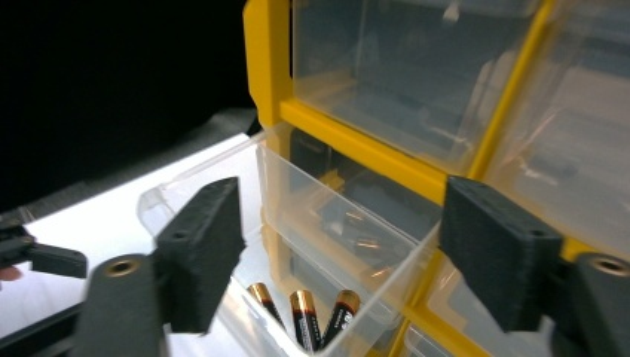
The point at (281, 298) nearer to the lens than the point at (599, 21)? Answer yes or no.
No.
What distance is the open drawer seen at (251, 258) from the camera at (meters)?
0.372 meters.
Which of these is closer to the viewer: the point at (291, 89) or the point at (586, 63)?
The point at (586, 63).
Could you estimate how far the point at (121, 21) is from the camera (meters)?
1.032 meters.
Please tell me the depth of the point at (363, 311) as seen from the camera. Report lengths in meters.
0.116 meters.
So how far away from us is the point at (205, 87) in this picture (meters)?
1.442 meters.
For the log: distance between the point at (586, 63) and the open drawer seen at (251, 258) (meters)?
0.339 meters.
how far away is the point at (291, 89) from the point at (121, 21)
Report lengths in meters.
1.120 meters.
